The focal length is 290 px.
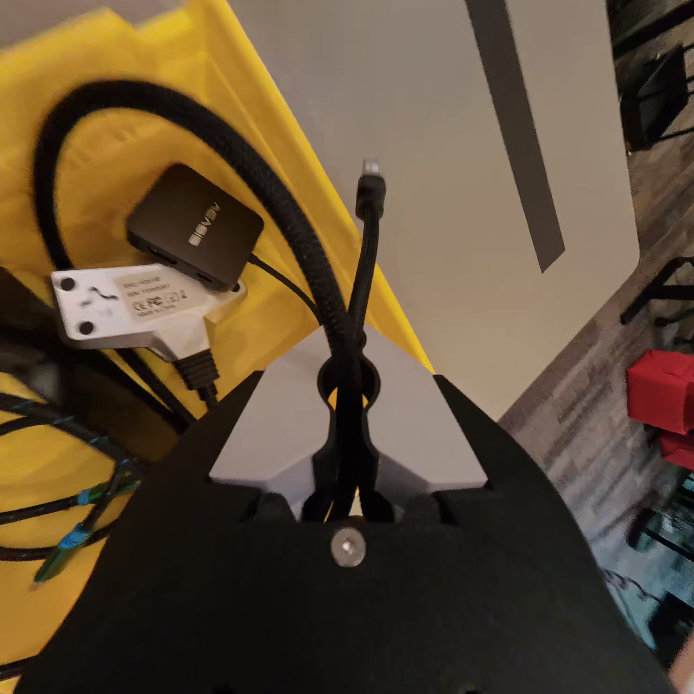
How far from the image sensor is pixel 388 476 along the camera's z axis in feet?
0.23

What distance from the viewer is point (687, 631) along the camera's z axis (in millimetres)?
843

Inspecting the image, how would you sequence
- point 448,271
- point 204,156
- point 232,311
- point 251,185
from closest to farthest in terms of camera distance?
point 251,185, point 204,156, point 232,311, point 448,271

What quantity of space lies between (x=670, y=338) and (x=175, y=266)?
3058mm

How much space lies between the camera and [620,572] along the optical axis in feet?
8.33

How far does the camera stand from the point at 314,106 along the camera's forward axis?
21.4cm

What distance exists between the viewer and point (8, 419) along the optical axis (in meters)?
0.17

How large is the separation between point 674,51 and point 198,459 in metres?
2.31

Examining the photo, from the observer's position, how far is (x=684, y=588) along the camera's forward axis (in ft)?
11.36

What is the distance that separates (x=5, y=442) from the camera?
0.578 ft

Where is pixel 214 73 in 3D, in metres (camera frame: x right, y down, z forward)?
(-0.055, -0.115, 0.122)

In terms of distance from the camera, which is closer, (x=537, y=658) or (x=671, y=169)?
(x=537, y=658)

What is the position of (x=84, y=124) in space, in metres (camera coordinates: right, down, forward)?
(-0.099, -0.084, 0.110)

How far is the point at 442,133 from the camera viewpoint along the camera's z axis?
0.26 m

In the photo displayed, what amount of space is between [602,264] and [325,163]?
406 mm

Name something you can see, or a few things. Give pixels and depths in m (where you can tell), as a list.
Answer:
- yellow sheet [124, 124]: 0.121 m
- pale table [432, 150]: 0.260 m
- black braided HDMI cable [292, 210]
- white adapter [131, 304]: 0.157 m
- black switch [195, 229]: 0.169 m

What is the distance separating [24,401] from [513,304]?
40.0cm

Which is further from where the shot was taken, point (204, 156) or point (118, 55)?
point (204, 156)
